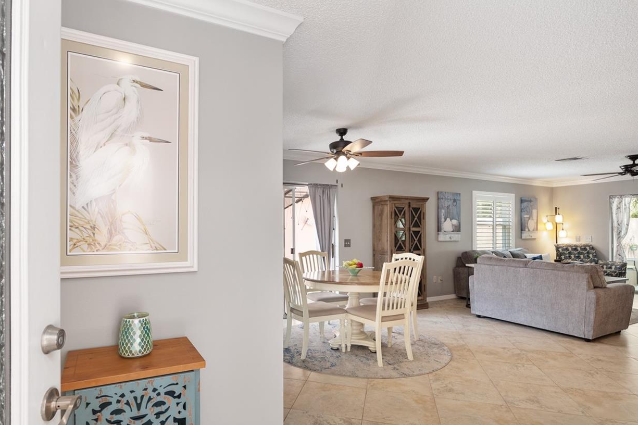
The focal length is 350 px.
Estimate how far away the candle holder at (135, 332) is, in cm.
143.0
